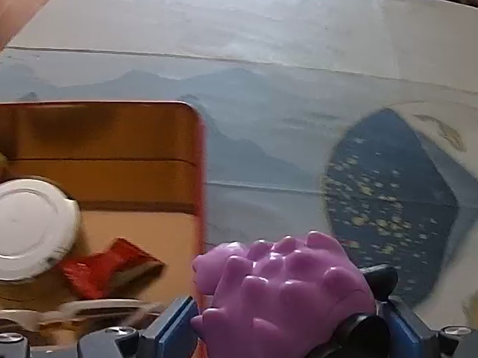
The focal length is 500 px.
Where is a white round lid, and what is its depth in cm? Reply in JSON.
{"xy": [23, 224], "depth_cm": 25.9}
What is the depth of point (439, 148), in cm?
39.2
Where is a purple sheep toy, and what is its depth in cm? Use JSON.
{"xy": [291, 330], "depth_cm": 11.8}
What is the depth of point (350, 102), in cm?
41.4
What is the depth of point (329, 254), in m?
0.13
